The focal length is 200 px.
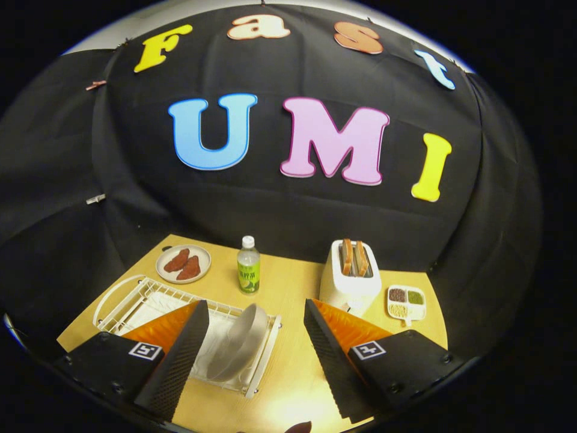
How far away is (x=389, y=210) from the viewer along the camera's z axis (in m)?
0.670

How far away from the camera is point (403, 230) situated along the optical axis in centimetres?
70.6

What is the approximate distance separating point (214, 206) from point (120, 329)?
1.914ft

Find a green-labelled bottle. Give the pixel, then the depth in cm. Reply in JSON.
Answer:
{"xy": [249, 266], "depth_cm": 44.8}

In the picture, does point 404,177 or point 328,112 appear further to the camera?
point 404,177

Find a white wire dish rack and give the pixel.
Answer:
[135,297]

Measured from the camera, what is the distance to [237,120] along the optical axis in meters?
0.547

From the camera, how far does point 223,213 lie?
0.708m

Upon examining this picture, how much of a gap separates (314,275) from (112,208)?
95.5cm

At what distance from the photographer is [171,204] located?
0.708 meters

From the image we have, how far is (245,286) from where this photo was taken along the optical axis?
48.5 cm

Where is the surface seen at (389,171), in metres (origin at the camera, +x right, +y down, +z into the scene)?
(0.355, -0.177, 0.603)

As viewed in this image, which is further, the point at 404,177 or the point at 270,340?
the point at 404,177

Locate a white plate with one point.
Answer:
[238, 346]

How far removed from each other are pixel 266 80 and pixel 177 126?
14.26 inches

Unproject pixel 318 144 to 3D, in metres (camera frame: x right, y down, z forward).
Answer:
(0.099, -0.257, 0.576)

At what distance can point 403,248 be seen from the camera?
0.747m

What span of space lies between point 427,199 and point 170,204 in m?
1.049

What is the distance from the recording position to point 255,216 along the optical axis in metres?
0.706

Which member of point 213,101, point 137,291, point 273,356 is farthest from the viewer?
point 213,101
